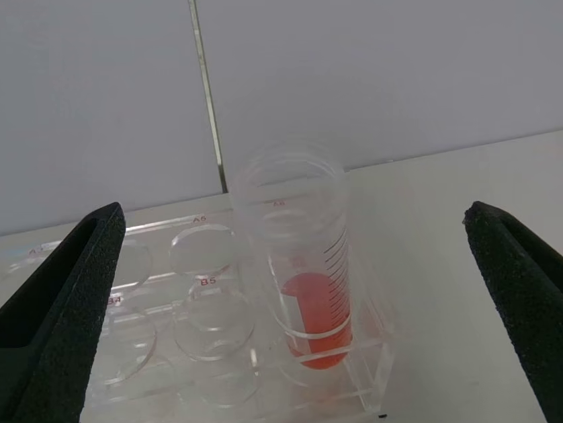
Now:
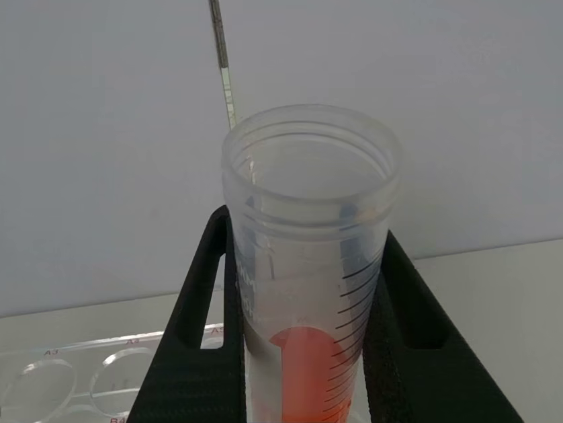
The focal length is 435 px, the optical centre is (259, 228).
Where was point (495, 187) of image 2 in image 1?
[441, 91]
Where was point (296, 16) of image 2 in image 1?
out of view
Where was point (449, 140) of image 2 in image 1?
[400, 42]
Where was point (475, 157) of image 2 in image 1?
[424, 60]
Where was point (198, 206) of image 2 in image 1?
[159, 115]
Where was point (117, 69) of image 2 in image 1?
out of view
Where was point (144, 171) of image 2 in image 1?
[101, 78]
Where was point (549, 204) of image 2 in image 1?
[488, 107]
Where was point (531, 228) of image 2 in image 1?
[471, 132]
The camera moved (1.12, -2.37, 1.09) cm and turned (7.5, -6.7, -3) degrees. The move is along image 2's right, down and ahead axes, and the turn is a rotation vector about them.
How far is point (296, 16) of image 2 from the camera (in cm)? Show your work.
Match in image 1: out of view, so can't triangulate
Depth: about 22.1 cm
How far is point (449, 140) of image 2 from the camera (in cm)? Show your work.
Match in image 1: (400, 42)
Lens distortion: small
Corrected for the turn = (400, 42) rotated by (-7.5, 6.7, 3) degrees = (459, 108)
Shift in y = 108 - 140 = -32 px
Pixels from centre = 108 - 228 = -120 px
Depth = (focal length * move down - pixels from centre * move ahead) / shift = (435 * (-2.37) - (-120) * 1.09) / (-32) = (-1030.95 - (-130.8)) / (-32) = -900.15 / (-32) = 28.1 cm
